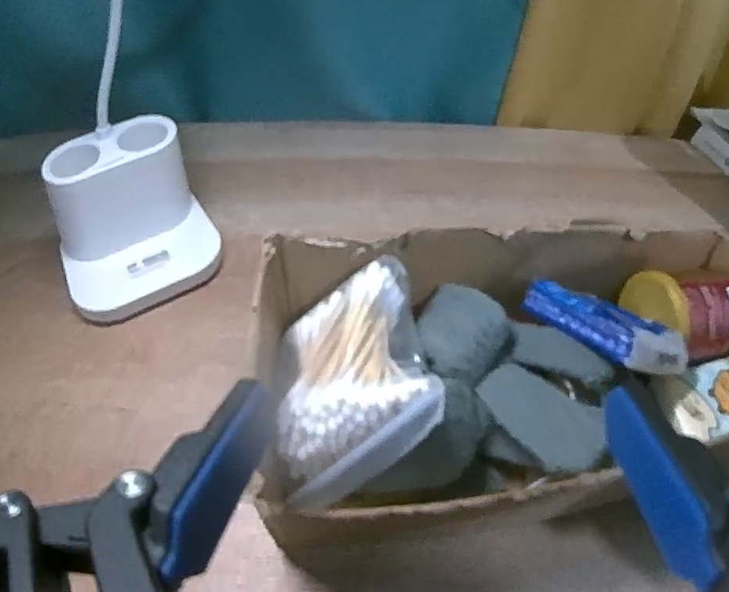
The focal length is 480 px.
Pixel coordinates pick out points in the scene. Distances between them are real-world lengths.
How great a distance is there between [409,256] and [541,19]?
289mm

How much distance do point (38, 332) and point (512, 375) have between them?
0.27 meters

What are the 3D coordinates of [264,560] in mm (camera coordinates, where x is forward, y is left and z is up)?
(174, 45, -109)

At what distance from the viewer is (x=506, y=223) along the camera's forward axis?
336 mm

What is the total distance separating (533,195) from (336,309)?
0.24 metres

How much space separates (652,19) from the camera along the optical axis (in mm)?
331

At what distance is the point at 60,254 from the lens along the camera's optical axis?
0.29 metres

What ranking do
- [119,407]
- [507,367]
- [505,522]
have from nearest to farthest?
[505,522] → [507,367] → [119,407]

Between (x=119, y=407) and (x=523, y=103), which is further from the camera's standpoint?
(x=523, y=103)

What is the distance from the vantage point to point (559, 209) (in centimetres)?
35.0

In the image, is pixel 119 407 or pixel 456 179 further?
pixel 456 179

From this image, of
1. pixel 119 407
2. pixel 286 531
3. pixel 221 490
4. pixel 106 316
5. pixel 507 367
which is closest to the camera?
pixel 221 490

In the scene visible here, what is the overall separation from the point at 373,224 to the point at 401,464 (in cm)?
19.4

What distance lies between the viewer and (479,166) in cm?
38.9

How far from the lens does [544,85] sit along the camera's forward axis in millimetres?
405

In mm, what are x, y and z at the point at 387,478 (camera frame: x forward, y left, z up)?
(170, -7, -68)

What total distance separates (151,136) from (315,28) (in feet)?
0.57

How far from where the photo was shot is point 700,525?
59 millimetres

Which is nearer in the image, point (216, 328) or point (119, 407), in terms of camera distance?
point (119, 407)

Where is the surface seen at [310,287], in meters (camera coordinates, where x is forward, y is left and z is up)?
(0.224, 0.025, 0.004)

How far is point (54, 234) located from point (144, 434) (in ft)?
0.62

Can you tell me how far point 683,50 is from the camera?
1.241ft

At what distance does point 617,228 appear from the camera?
0.22 meters
